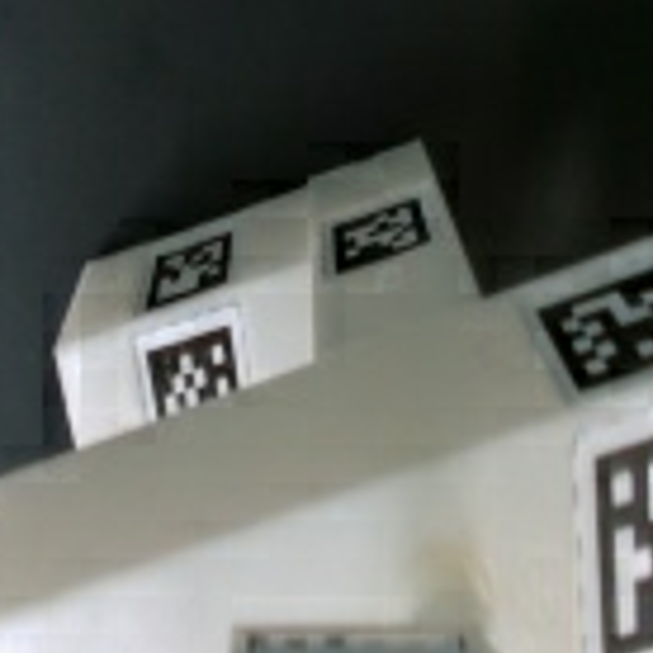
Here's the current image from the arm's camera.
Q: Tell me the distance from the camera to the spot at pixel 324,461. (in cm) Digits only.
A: 11
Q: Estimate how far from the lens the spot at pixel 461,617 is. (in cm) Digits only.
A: 10
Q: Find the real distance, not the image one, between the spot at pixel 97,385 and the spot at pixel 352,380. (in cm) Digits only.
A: 7
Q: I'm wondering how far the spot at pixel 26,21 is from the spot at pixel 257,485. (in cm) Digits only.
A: 12
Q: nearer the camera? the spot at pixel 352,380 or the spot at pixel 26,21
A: spot at pixel 352,380
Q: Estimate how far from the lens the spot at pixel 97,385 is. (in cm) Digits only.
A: 17
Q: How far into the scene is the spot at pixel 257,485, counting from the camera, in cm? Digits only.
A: 11
